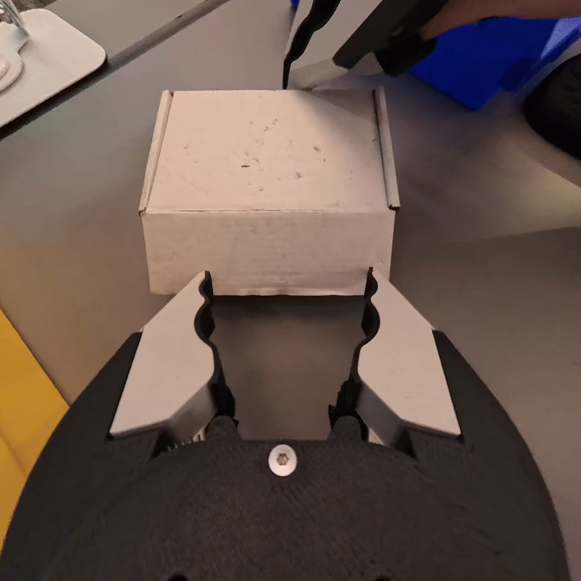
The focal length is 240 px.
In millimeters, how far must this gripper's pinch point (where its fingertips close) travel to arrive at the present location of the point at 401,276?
91

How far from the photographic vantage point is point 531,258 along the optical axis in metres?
0.187

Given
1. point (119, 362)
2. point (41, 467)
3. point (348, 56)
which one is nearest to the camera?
point (41, 467)

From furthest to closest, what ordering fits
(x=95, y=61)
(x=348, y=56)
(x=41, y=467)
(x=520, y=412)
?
(x=95, y=61) → (x=520, y=412) → (x=348, y=56) → (x=41, y=467)

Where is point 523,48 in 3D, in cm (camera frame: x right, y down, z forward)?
(17.5, -18.2, 18.4)

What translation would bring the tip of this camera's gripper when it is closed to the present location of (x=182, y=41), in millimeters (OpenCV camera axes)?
(-126, -276, 131)

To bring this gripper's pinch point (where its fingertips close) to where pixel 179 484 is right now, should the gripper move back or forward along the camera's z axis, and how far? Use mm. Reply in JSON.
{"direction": "back", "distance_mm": 106}

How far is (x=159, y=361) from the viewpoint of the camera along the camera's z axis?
77mm

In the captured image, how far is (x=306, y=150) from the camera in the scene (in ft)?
0.510

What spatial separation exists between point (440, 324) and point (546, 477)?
10.0 centimetres

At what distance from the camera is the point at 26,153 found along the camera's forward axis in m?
0.234

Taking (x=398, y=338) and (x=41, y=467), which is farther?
(x=398, y=338)

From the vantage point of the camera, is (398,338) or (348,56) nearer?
(398,338)

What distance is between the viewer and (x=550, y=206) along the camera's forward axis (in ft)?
0.658

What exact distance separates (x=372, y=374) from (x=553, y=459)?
169 mm

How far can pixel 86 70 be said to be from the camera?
0.266 meters

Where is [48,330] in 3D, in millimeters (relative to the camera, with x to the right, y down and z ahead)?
(-177, 29, 178)

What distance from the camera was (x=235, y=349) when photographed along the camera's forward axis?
0.561 ft

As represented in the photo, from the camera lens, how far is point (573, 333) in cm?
16.8

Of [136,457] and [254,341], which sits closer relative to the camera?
[136,457]

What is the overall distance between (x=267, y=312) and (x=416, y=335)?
0.112 m

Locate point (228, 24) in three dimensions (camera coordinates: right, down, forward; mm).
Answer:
(-75, -320, 293)

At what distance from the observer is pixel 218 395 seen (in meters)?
0.077

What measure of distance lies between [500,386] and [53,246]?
350 mm

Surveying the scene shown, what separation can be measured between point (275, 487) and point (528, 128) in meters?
0.345

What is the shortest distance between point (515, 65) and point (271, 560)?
0.324 m

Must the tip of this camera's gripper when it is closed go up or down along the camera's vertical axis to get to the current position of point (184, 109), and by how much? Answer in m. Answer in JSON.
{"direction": "up", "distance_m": 0.110}
